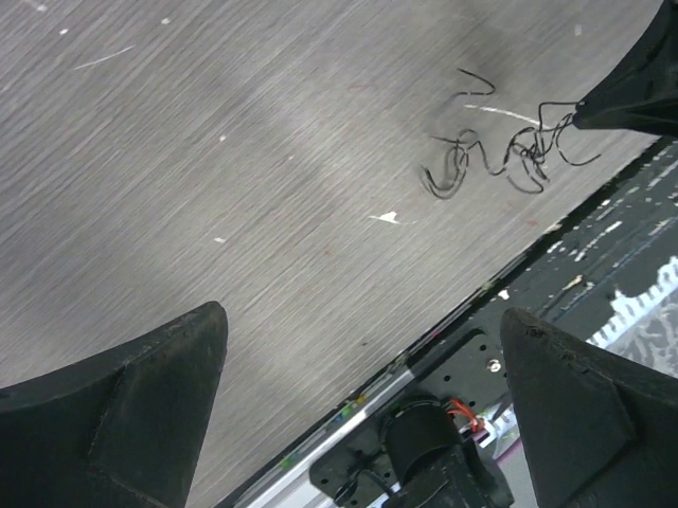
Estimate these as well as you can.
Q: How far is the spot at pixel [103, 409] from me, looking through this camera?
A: 0.083 m from the camera.
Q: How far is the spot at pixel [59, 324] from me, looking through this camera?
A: 0.327 m from the camera.
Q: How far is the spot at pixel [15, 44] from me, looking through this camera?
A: 0.271 m from the camera.
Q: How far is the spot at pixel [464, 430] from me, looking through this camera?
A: 0.407 m from the camera.
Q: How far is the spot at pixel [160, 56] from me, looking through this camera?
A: 0.284 m from the camera.
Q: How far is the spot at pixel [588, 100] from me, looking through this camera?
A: 0.251 m from the camera.
